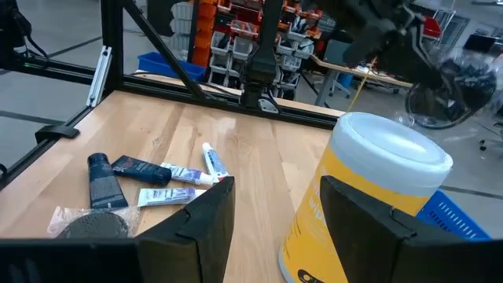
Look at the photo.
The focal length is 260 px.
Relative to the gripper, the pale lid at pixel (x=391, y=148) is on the right.
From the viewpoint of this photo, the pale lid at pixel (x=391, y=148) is 0.216m away.
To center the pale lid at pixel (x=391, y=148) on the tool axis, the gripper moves 0.108m to the right and 0.025m down.
